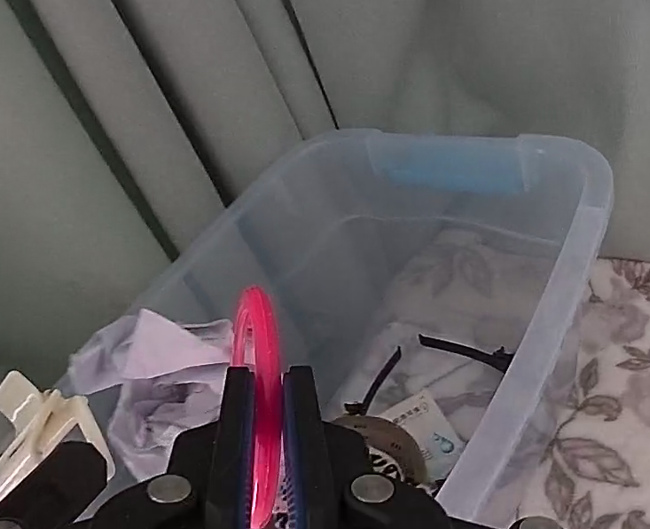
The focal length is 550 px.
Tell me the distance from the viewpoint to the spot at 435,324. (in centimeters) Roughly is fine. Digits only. 41
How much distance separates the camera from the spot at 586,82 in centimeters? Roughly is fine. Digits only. 29
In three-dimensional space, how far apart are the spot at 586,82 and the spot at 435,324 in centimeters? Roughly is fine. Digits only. 21
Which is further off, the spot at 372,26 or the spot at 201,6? spot at 372,26
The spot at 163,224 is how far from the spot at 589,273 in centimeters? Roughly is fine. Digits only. 26
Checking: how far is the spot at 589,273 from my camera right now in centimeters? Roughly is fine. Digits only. 19
